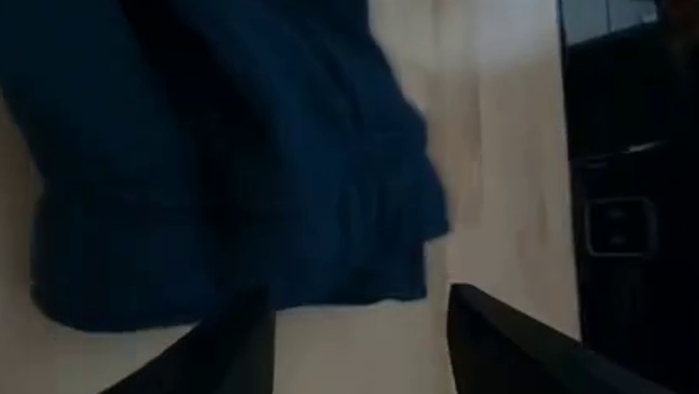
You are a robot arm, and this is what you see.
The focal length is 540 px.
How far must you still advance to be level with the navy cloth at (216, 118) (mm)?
70mm.

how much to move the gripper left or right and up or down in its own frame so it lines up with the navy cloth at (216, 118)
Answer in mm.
44mm left, 27mm up.

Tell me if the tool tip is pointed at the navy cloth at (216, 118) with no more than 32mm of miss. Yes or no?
No.

